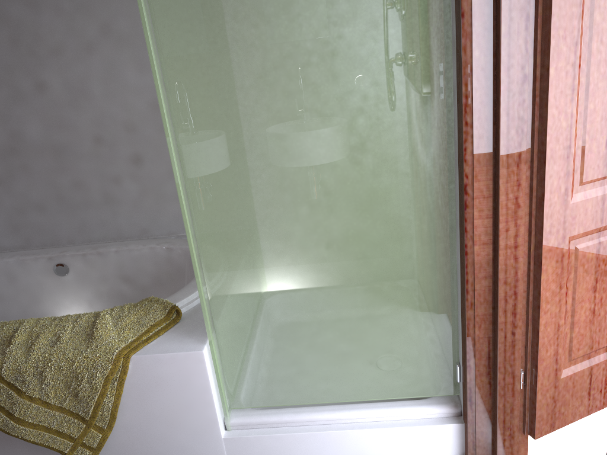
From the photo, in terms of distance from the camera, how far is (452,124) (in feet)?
4.43

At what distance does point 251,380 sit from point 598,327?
40.6 inches

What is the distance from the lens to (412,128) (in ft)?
4.47

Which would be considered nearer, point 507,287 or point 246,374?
point 507,287

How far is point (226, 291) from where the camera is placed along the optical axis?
5.10 ft

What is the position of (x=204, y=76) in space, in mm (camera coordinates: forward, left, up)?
(1343, 252, 387)

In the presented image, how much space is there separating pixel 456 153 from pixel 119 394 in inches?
47.9

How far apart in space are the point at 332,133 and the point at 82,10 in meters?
1.49

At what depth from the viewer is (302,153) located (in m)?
1.40

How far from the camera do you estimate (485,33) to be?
3.87ft

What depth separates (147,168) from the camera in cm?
247

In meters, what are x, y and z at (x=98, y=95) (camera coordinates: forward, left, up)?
(2.36, 0.92, 0.59)

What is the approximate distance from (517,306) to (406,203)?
15.5 inches

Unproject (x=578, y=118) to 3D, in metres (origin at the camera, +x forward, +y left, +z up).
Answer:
(1.24, -0.65, 0.26)

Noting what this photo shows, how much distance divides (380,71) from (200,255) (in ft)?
2.33

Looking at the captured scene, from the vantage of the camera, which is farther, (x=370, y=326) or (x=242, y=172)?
(x=370, y=326)

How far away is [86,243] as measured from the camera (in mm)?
2617

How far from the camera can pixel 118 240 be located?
260 centimetres

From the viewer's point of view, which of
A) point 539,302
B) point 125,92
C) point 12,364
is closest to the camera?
point 539,302

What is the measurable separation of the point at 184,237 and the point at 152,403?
3.40 feet

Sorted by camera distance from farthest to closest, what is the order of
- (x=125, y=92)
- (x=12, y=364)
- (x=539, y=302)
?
(x=125, y=92) > (x=12, y=364) > (x=539, y=302)

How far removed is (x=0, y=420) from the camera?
1.61 m

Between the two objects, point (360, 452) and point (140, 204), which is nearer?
point (360, 452)
